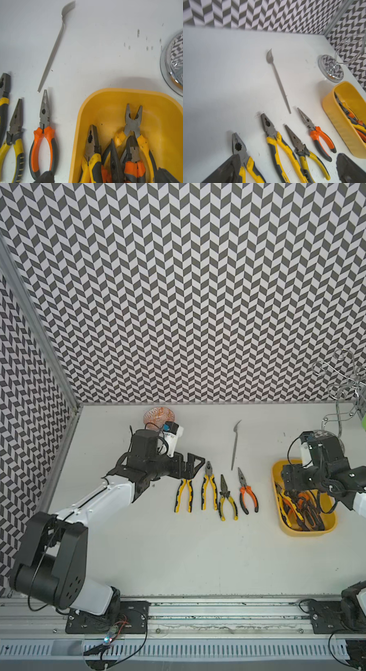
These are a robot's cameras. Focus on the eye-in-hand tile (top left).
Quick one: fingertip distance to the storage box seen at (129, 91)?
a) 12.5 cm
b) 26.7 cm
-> a) 12.5 cm
